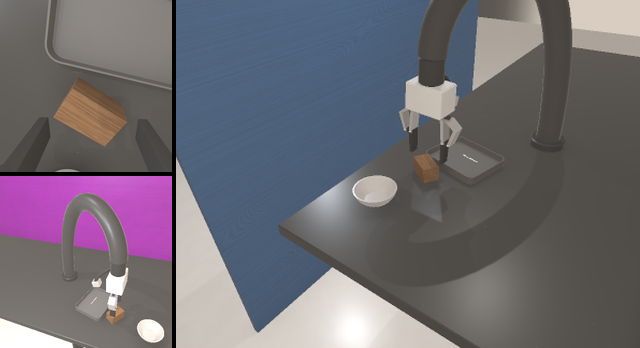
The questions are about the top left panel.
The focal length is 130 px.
**What's the distance from my viewpoint to the spot at 94,43?**
Looks like 0.143 m.

**What's the distance from my viewpoint to the block @ 91,113?**
Looks like 0.132 m.

**What's the distance from my viewpoint to the tray @ 133,40?**
Looks like 0.138 m.

**What's the distance from my viewpoint to the spot at 116,54?**
Looks like 0.145 m.

